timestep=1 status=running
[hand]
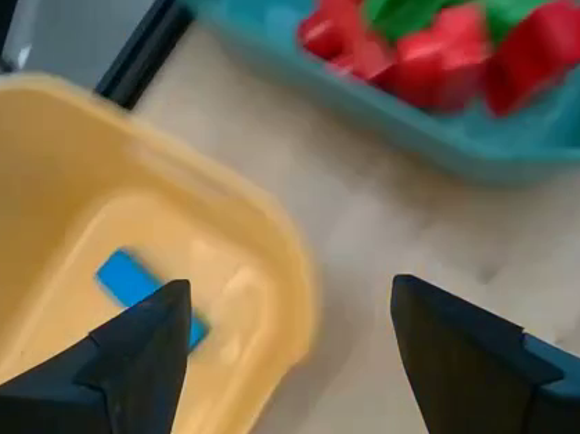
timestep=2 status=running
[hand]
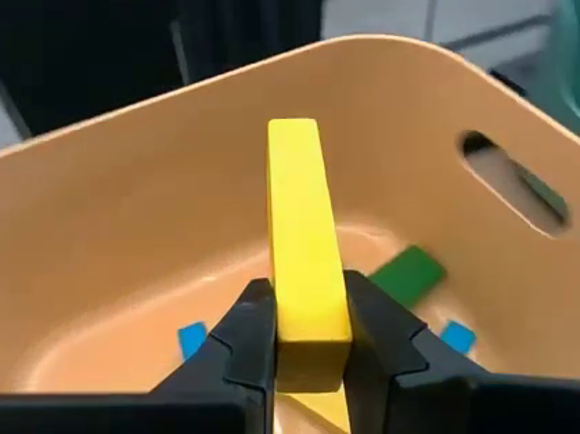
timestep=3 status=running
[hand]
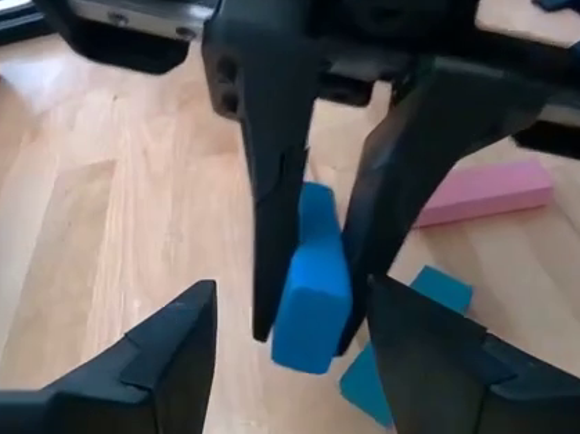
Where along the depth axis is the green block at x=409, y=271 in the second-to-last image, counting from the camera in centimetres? 25.1 cm
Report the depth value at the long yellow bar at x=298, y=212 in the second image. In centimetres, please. 10.9 cm
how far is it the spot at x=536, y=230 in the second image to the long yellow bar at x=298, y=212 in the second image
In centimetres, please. 13.4 cm
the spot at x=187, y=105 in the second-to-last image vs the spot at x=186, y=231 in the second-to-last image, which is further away the spot at x=186, y=231 in the second-to-last image
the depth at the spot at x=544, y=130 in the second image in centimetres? 18.0 cm
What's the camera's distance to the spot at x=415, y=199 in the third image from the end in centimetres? 27.7 cm
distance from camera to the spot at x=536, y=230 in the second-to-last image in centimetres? 19.7 cm
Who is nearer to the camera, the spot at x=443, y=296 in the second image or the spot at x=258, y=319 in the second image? the spot at x=258, y=319 in the second image
